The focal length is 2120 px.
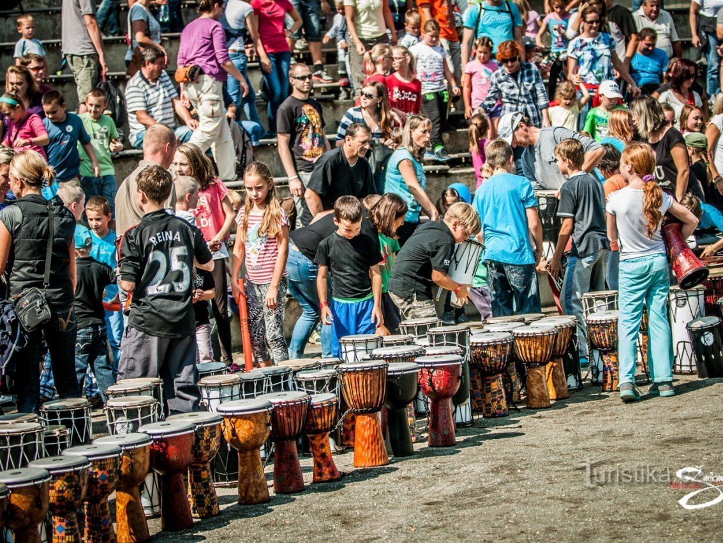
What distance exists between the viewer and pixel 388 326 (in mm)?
17093

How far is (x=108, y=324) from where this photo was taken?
18335mm

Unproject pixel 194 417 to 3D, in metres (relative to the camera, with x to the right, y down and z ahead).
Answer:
(-0.91, 0.79, 11.54)

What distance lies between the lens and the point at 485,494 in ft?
36.5

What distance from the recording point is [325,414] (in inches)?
492

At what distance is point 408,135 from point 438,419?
19.3ft

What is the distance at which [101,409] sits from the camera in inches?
695

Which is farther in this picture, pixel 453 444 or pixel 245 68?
pixel 245 68

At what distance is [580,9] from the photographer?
84.5 ft

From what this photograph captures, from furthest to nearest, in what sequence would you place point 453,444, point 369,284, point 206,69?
point 206,69, point 369,284, point 453,444

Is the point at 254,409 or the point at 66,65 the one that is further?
the point at 66,65

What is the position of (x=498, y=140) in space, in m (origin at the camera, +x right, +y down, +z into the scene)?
(1.18, -1.13, 18.36)

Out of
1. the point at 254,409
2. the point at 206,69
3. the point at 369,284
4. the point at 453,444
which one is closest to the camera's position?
the point at 254,409

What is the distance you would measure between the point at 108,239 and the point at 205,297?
7.50ft

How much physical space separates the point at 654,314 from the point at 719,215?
5063mm

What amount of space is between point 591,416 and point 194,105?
8.36m

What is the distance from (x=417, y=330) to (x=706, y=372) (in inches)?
92.8

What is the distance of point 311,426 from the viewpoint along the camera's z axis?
1244 cm

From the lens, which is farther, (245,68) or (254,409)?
(245,68)

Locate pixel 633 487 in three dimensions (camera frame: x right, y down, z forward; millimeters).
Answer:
(1398, 1109, 10878)

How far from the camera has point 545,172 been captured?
2103 cm

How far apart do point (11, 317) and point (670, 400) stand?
4.74 m

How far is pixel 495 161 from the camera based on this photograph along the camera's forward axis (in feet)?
60.1
